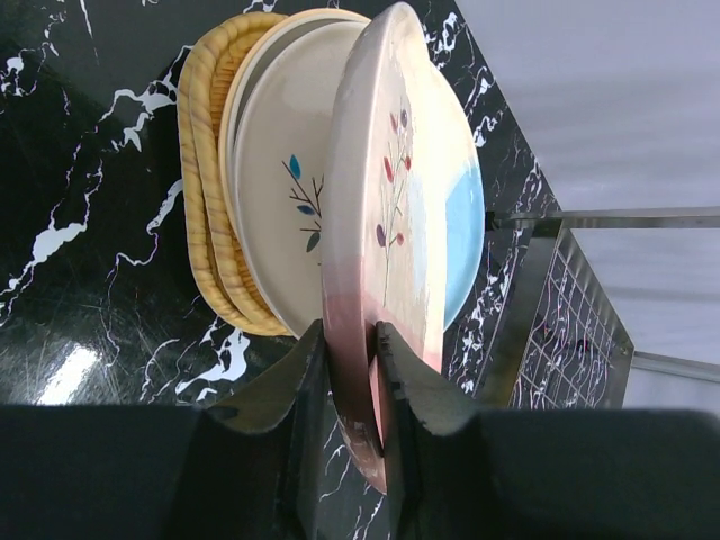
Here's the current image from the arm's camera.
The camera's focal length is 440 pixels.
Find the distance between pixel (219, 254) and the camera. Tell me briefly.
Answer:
Close to 25 centimeters.
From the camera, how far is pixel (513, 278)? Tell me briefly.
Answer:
Depth: 56 centimeters.
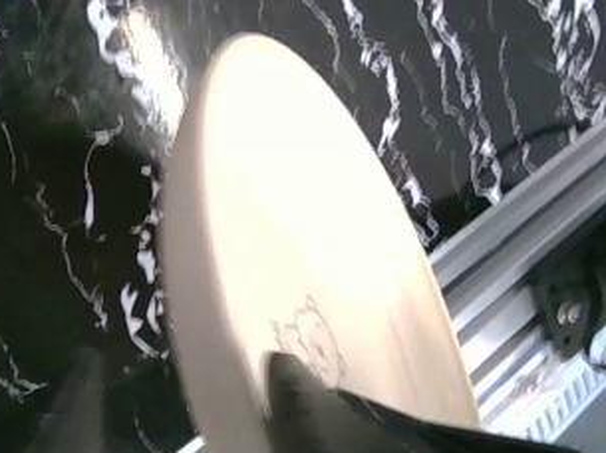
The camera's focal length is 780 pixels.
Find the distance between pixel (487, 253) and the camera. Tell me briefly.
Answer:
Close to 49 centimeters.
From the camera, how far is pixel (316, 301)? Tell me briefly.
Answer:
Depth: 25 centimeters.
